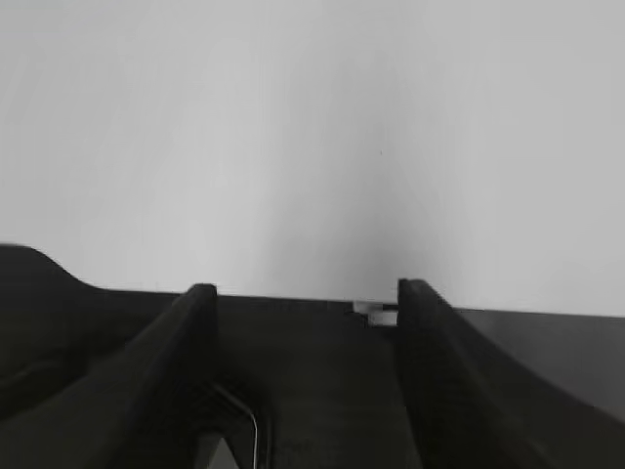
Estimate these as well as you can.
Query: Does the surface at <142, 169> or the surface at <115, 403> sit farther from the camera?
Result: the surface at <142, 169>
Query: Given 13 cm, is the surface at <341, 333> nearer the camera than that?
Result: nope
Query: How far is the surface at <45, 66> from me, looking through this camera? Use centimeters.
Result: approximately 31.6 cm
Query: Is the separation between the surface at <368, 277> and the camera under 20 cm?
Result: nope
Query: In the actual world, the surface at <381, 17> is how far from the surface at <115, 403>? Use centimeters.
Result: approximately 31.8 cm
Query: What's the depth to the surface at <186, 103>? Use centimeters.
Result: approximately 31.8 cm
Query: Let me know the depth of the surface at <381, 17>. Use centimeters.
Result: approximately 33.2 cm
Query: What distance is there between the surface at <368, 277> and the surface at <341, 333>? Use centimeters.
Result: approximately 4.1 cm
